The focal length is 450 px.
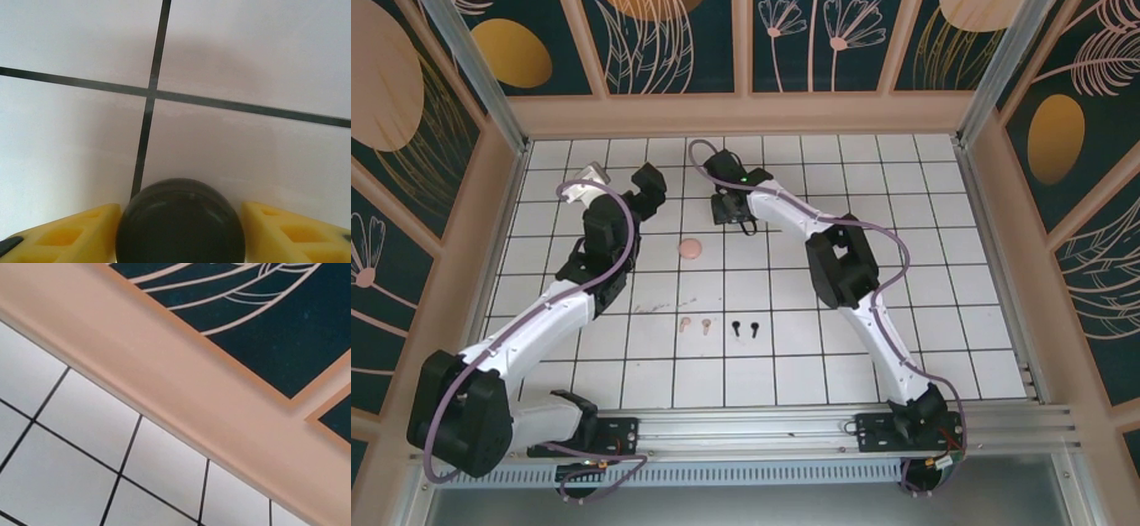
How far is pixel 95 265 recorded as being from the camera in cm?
46.9

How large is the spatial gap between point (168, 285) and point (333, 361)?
19.9cm

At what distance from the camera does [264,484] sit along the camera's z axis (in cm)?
58.5

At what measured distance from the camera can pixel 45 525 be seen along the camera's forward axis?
36.3cm

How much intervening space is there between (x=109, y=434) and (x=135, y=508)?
8.5 cm

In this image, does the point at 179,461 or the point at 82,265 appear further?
the point at 179,461

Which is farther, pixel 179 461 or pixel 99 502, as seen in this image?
pixel 179 461

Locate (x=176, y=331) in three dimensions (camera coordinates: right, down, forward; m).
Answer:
(0.001, -0.071, 0.498)

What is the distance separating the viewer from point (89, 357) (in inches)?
20.88

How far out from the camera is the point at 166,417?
0.550 meters

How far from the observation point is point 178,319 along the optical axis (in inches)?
19.24

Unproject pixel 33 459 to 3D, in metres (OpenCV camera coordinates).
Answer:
(-0.127, 0.058, 0.396)

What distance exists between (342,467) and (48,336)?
39.8 cm

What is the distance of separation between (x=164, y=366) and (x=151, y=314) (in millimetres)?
67

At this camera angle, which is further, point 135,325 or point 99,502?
point 135,325

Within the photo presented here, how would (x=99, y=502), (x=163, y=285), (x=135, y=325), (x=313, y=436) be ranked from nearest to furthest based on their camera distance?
(x=99, y=502)
(x=163, y=285)
(x=135, y=325)
(x=313, y=436)

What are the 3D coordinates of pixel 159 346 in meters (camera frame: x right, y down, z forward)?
(-0.018, -0.056, 0.511)

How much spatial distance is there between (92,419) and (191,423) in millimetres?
141

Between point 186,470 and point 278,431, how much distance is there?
0.424 ft

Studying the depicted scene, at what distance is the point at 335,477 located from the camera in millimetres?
578

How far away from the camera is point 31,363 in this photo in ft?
1.540

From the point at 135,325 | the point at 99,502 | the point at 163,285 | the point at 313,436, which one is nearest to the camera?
the point at 99,502

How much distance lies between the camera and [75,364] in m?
0.512
